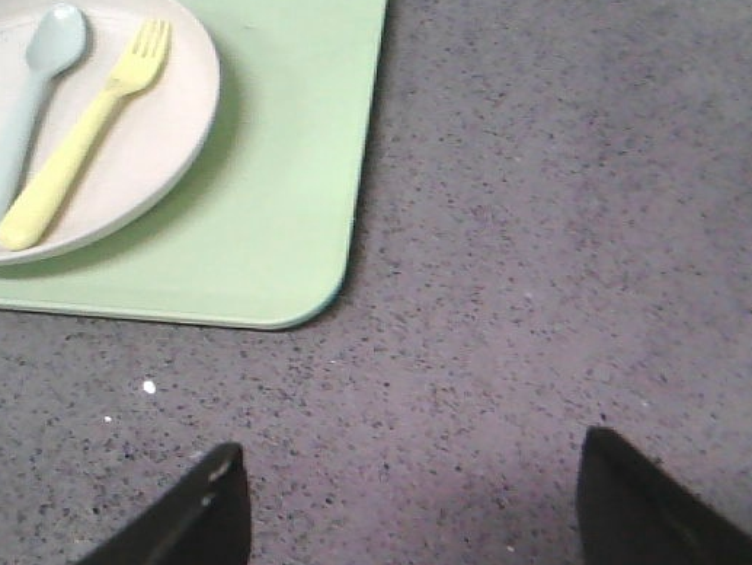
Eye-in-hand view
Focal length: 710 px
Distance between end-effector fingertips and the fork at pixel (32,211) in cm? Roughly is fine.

31

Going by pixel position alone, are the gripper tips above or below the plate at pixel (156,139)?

Below

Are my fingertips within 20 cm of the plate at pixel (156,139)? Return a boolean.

False

